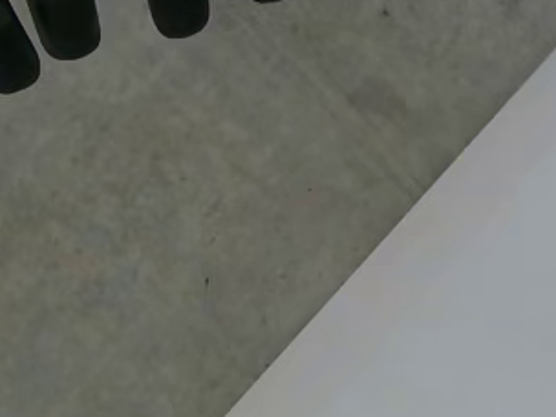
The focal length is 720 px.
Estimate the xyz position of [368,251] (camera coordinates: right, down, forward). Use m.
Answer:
(0.089, 0.043, 0.706)

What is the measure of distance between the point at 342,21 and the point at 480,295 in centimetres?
35.1

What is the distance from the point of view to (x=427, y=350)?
45.1 centimetres

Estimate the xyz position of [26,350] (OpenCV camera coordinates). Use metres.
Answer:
(-0.222, 0.126, 0.629)

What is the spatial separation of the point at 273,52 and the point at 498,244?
30.3 cm

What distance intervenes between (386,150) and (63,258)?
0.324 m

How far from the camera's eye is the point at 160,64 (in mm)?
664

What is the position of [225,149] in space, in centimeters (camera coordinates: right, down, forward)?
(-4.8, -5.4, 67.7)

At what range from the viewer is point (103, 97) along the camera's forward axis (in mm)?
651

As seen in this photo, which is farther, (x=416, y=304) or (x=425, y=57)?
(x=425, y=57)

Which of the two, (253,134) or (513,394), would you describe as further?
(253,134)

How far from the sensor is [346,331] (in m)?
0.587

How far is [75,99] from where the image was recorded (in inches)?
25.41

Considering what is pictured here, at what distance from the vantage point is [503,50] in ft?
2.464

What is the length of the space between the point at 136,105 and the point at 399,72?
0.259 m

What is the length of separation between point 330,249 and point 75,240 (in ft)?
0.780

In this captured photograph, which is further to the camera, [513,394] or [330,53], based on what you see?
[330,53]

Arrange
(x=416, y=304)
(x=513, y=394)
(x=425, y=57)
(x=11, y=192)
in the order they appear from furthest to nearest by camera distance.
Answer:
1. (x=425, y=57)
2. (x=11, y=192)
3. (x=416, y=304)
4. (x=513, y=394)

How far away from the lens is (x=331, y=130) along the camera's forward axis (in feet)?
2.306

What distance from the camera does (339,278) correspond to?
2.290ft

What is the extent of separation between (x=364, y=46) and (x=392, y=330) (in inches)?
12.32

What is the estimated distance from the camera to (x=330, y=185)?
27.60 inches

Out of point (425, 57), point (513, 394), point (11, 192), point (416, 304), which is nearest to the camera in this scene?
point (513, 394)
